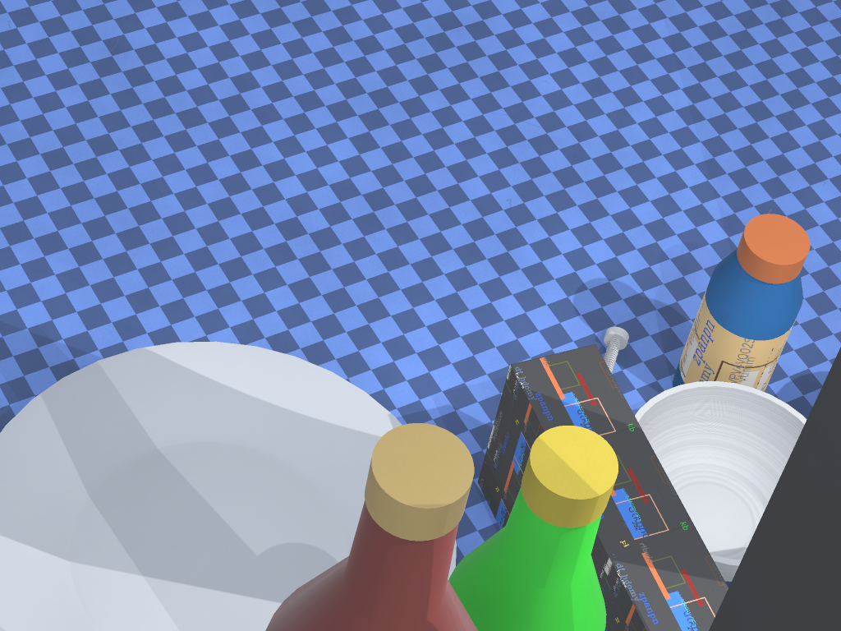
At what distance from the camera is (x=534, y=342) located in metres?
1.05

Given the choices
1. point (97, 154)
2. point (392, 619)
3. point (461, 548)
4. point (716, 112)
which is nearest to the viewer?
point (392, 619)

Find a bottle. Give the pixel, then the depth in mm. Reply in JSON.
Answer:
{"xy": [748, 307], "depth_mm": 969}

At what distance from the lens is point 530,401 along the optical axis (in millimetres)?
911

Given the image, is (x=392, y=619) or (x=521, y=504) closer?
(x=392, y=619)

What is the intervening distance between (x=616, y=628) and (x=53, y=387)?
0.28 meters

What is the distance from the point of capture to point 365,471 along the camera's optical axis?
3.194ft

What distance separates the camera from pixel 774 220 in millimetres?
966

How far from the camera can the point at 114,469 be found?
964mm

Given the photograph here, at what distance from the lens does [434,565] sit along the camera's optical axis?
0.64 meters

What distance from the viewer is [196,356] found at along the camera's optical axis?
39.09 inches

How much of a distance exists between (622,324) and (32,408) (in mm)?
294

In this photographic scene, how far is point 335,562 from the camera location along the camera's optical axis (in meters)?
0.95

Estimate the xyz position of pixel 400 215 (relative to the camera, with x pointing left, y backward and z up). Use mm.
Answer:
(10, -1089, 50)

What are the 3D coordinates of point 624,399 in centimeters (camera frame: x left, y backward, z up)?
(-8.7, -91.8, -3.6)

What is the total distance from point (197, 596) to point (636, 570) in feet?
0.64

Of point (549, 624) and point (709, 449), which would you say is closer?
point (549, 624)

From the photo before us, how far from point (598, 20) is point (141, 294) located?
0.32 meters
